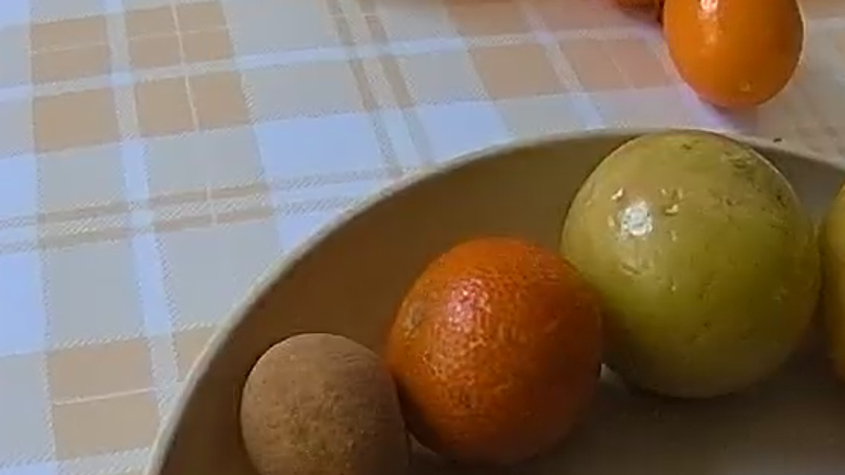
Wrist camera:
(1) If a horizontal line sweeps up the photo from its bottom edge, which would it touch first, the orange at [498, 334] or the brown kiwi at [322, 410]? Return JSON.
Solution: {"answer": "the brown kiwi"}
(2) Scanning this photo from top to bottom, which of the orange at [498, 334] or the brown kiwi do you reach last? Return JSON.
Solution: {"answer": "the brown kiwi"}
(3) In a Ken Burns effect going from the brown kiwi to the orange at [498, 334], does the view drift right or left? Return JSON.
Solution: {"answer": "right"}
